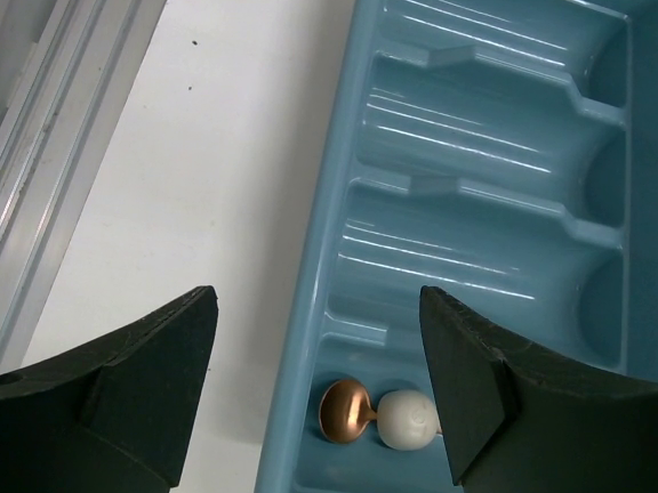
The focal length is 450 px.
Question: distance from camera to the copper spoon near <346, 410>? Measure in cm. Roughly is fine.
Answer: Roughly 34 cm.

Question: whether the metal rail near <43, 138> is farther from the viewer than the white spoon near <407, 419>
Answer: Yes.

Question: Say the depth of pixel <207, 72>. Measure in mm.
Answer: Roughly 406 mm.

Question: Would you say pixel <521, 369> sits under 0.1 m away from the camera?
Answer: Yes.

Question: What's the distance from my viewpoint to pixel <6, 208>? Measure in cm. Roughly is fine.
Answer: Roughly 37 cm.

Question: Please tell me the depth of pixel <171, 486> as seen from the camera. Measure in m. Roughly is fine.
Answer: Roughly 0.11 m.

